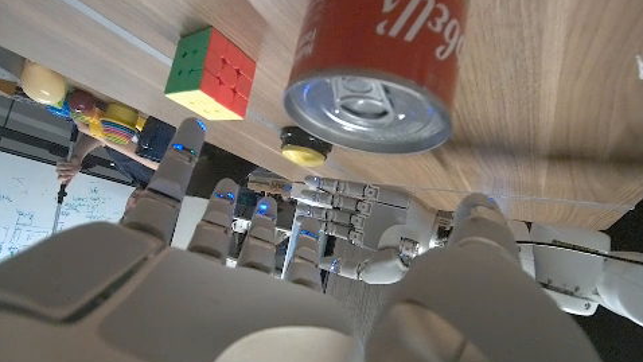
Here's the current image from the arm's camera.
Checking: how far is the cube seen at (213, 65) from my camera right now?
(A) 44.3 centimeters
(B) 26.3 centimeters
B

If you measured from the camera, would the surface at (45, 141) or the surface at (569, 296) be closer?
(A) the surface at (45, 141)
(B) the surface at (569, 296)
B

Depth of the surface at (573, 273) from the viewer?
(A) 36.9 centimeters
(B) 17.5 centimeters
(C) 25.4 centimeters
A

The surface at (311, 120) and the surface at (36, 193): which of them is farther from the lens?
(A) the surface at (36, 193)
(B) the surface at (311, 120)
A

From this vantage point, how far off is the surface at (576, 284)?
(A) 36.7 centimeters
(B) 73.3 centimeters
A

